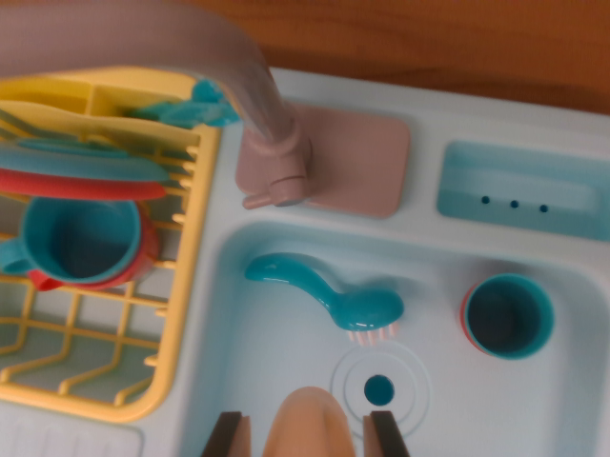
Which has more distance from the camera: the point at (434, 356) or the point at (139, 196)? The point at (434, 356)
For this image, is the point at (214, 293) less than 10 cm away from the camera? No
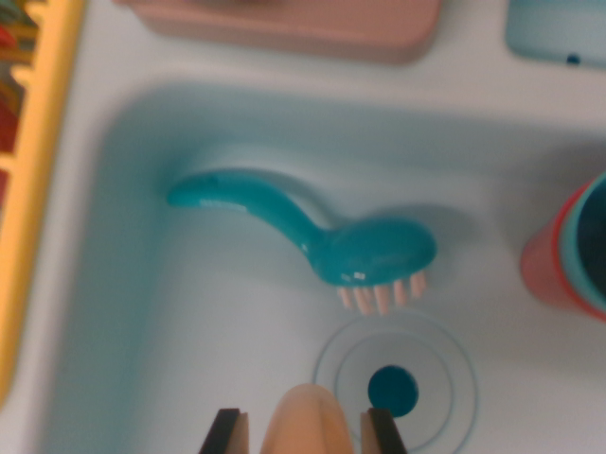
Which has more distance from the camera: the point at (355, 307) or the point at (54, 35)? The point at (355, 307)
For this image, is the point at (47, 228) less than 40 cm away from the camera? Yes
